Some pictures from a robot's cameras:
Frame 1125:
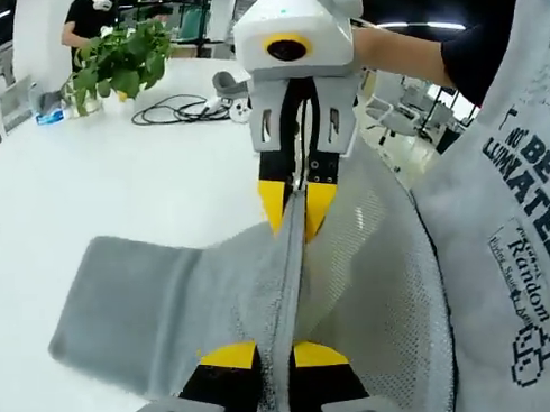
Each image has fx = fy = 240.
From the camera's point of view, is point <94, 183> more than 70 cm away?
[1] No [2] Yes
1
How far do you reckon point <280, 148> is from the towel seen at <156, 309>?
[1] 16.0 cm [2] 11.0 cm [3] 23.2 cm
3
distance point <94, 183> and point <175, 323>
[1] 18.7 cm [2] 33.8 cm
2
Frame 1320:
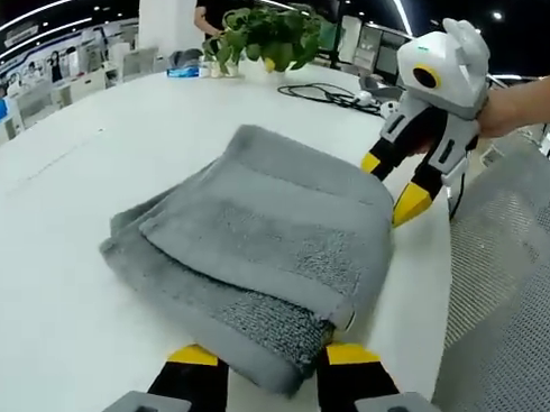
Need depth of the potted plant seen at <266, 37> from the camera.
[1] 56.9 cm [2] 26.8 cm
1
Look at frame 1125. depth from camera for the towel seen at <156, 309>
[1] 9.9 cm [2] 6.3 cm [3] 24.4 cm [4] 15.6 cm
3
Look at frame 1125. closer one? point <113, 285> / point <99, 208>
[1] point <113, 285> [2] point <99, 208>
1
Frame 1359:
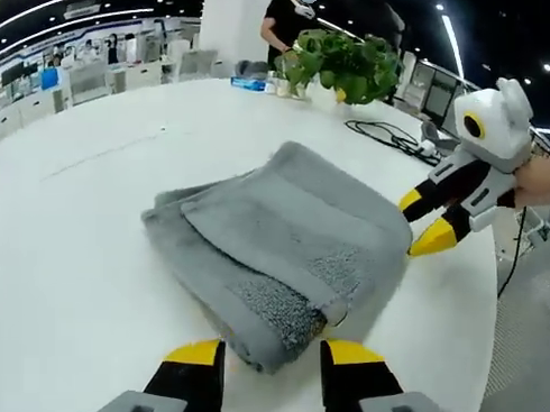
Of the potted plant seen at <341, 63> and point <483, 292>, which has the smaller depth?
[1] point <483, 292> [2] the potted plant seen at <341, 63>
1
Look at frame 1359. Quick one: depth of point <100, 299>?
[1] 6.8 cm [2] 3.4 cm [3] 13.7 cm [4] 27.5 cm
3
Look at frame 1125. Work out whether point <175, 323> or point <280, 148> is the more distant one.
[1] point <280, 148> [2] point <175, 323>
2
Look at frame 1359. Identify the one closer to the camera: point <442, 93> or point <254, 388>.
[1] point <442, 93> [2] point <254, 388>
2
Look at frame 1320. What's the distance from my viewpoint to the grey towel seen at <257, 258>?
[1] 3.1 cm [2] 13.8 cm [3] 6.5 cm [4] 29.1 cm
2
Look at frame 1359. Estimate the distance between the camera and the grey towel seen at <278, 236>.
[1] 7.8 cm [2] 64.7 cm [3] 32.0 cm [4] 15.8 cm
4
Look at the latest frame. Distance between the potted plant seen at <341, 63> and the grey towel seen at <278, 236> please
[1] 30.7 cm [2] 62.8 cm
2
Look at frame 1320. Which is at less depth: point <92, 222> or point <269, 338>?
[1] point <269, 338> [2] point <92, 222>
1
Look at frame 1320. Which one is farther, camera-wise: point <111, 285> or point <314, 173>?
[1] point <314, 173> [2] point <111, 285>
1
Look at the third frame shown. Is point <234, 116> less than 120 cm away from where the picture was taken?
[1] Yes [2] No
1
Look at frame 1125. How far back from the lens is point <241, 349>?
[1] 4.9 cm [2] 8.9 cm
2
